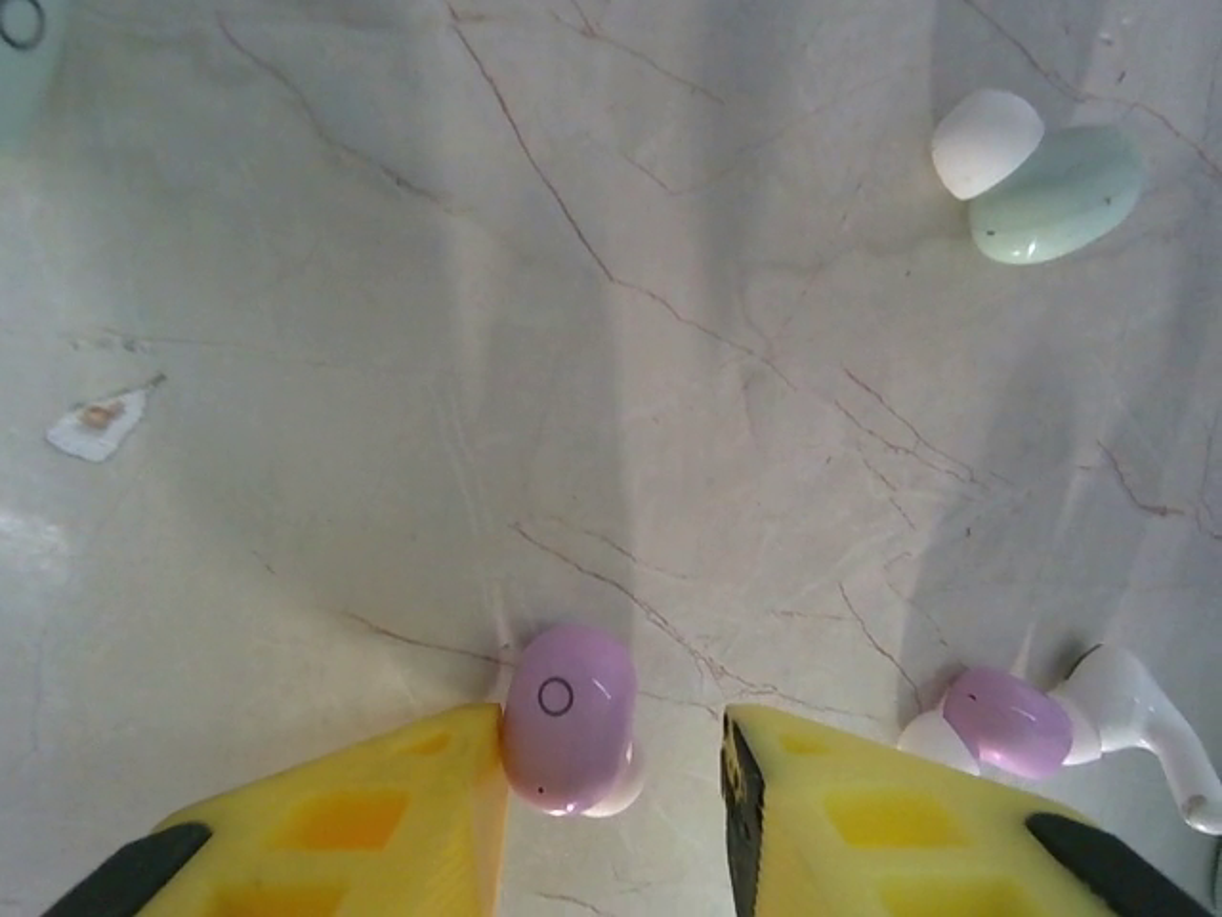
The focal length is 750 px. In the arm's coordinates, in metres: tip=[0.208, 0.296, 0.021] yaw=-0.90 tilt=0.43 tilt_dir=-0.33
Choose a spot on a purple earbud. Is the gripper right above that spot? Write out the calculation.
Purple earbud: pixel (564, 713)
Where the gripper would land: (614, 744)
Gap right in the image ≈ -0.007 m
Gap up in the image ≈ 0.008 m
Image right, in the arm's axes = (cos(yaw), sin(yaw)) = (cos(-0.90), sin(-0.90)) = (0.622, -0.783)
Image up, in the arm's axes = (-sin(yaw), cos(yaw)) = (0.783, 0.622)
Move = gap right · image right + gap up · image up = -0.007 · (0.622, -0.783) + 0.008 · (0.783, 0.622) = (0.002, 0.010) m
Target = tip + move = (0.208, 0.296) + (0.002, 0.010) = (0.210, 0.306) m
Distance to move = √(0.002² + 0.010²) = 0.010 m
Lined up (within 0.02 m)? 0.010 < 0.02, so yes
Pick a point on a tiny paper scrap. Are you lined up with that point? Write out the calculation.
Tiny paper scrap: pixel (96, 425)
Where the gripper would land: (614, 744)
Gap right in the image ≈ -0.051 m
Gap up in the image ≈ 0.043 m
Image right, in the arm's axes = (cos(yaw), sin(yaw)) = (cos(-0.90), sin(-0.90)) = (0.622, -0.783)
Image up, in the arm's axes = (-sin(yaw), cos(yaw)) = (0.783, 0.622)
Move = gap right · image right + gap up · image up = -0.051 · (0.622, -0.783) + 0.043 · (0.783, 0.622) = (0.002, 0.067) m
Target = tip + move = (0.208, 0.296) + (0.002, 0.067) = (0.210, 0.363) m
Distance to move = √(0.002² + 0.067²) = 0.067 m
Lined up (within 0.02 m)? 0.067 ≥ 0.02, so no
